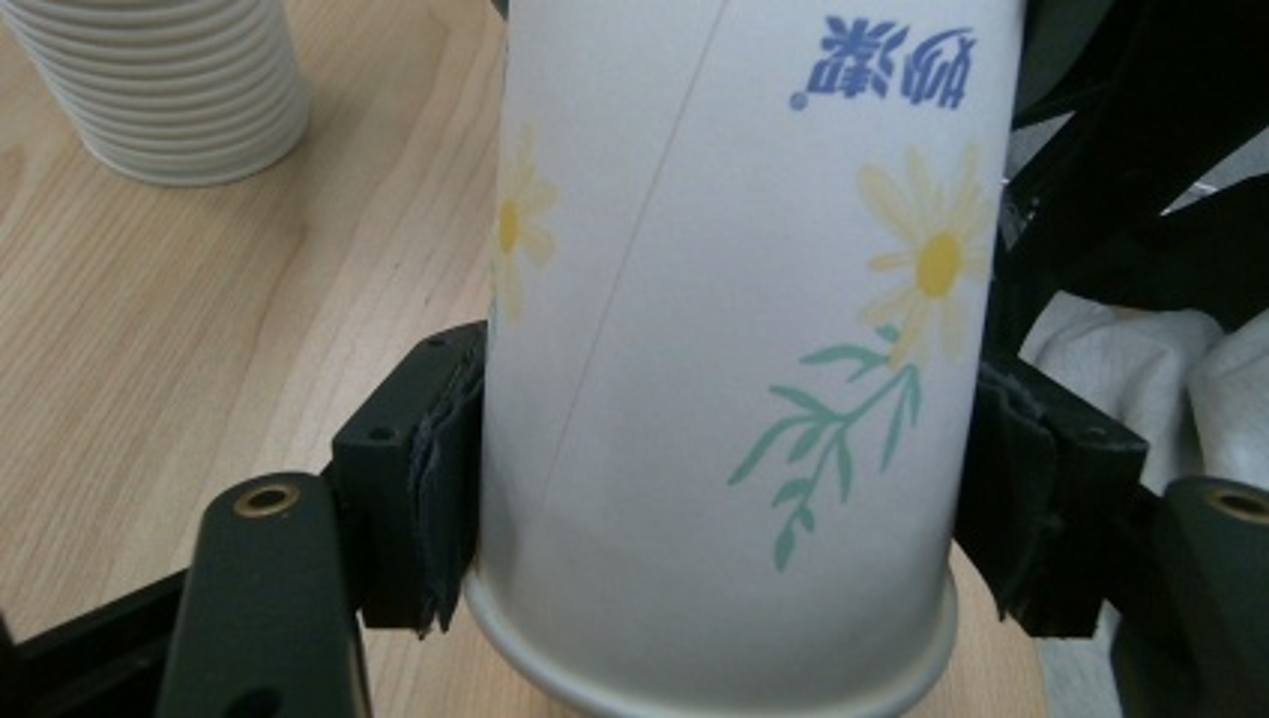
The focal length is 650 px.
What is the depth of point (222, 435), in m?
0.18
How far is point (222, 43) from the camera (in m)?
0.19
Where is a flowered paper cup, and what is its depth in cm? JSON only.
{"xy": [719, 342], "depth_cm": 6.0}
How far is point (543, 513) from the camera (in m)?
0.07
